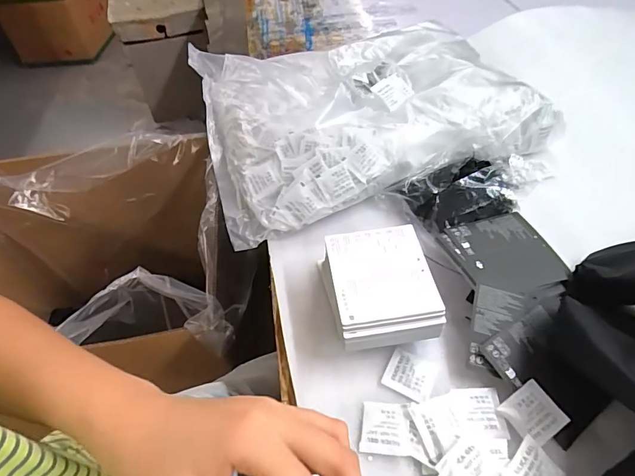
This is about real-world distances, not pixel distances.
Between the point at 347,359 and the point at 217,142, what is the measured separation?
359mm

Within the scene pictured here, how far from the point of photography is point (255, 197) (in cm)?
49.2

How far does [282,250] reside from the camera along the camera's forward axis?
0.48 meters

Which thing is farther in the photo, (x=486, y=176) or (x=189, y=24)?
(x=189, y=24)

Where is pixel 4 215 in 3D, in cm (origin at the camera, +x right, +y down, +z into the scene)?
(-72.0, -5.2, 93.1)

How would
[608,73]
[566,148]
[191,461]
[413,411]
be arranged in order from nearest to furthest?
[191,461] → [413,411] → [608,73] → [566,148]

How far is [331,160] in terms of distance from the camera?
0.48 m

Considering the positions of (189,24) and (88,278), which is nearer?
(88,278)

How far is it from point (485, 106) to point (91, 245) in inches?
38.51

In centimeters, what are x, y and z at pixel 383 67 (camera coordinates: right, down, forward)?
(11.2, -28.7, 68.3)

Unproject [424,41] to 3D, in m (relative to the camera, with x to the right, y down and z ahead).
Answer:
(0.187, -0.344, 0.709)

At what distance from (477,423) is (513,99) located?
44.5 cm

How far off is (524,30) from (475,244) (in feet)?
1.86

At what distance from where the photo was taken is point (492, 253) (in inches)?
16.82

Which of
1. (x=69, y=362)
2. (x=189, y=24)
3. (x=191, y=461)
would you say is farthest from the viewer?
(x=189, y=24)

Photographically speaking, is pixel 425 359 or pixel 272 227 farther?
pixel 272 227

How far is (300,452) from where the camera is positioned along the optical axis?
0.636 ft

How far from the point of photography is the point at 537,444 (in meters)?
0.32

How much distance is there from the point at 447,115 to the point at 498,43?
1.133ft

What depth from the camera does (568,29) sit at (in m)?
0.73

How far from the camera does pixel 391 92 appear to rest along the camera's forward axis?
1.870 feet

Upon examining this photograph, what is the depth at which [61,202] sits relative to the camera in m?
0.93

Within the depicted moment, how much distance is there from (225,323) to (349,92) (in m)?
0.38
